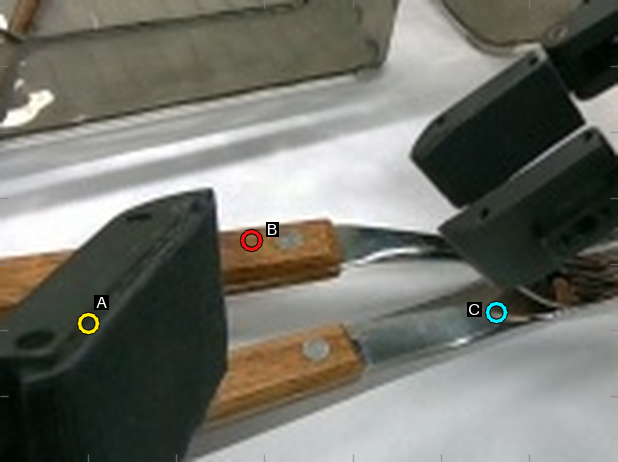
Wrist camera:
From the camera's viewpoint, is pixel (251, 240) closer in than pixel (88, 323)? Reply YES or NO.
NO
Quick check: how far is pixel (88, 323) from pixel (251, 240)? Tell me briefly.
Measured in 3D, the distance from pixel (88, 323) to pixel (251, 240) is 107 millimetres.
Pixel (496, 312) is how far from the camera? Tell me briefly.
Seen from the camera, pixel (496, 312) lies at a depth of 195 millimetres.
